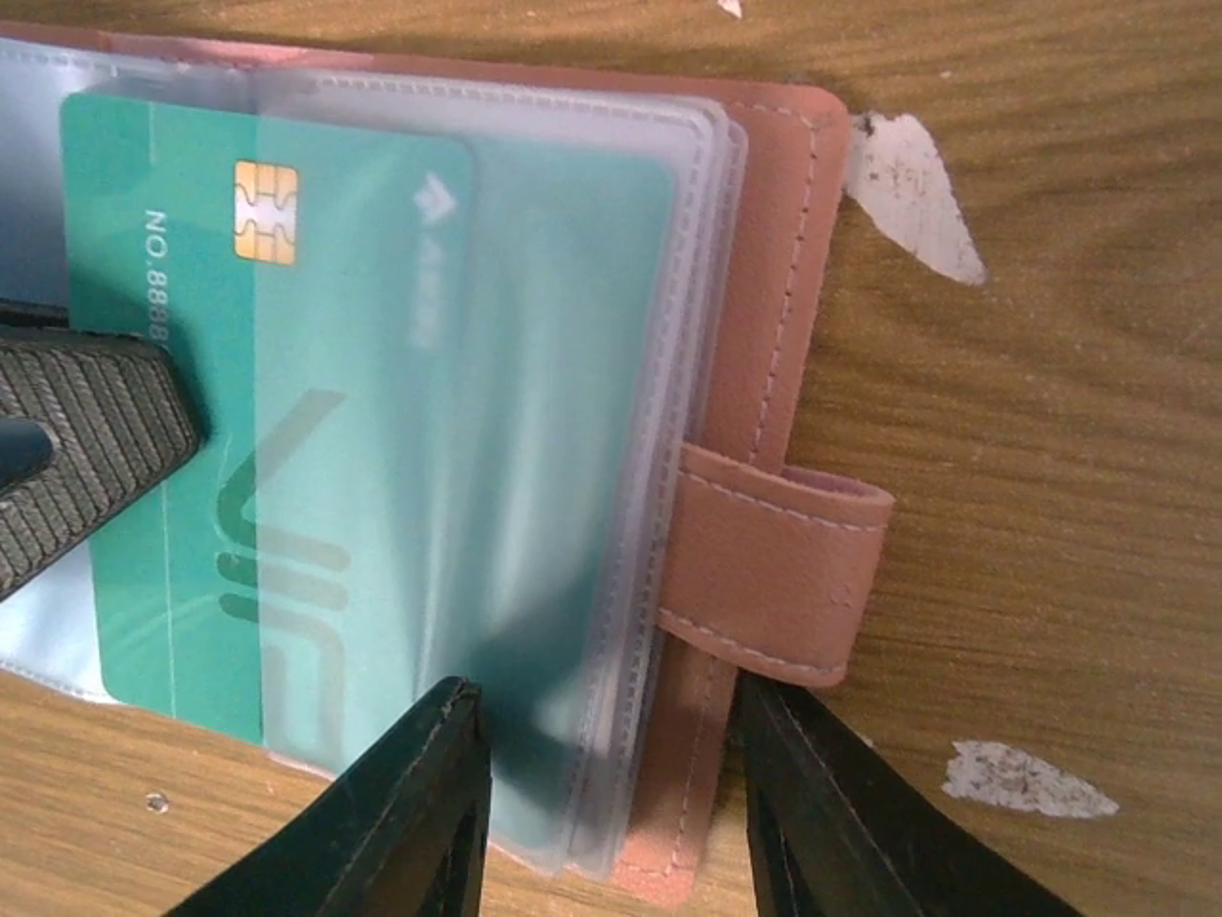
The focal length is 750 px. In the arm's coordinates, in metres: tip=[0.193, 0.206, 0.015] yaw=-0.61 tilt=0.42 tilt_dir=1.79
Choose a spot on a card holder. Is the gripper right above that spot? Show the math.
Card holder: pixel (774, 610)
Where the gripper would land: (617, 718)
Offset right in the image ≈ 0.019 m
Offset up in the image ≈ 0.020 m
Image right, in the arm's axes = (cos(yaw), sin(yaw)) = (cos(-0.61), sin(-0.61)) = (0.820, -0.573)
Image up, in the arm's axes = (-sin(yaw), cos(yaw)) = (0.573, 0.820)
Move = offset right * image right + offset up * image up = 0.019 * (0.820, -0.573) + 0.020 * (0.573, 0.820) = (0.027, 0.006) m
Target = tip + move = (0.193, 0.206) + (0.027, 0.006) = (0.220, 0.212) m
Distance to move = sqrt(0.027^2 + 0.006^2) = 0.028 m
Lined up (within 0.02 m)? 0.028 >= 0.02, so no
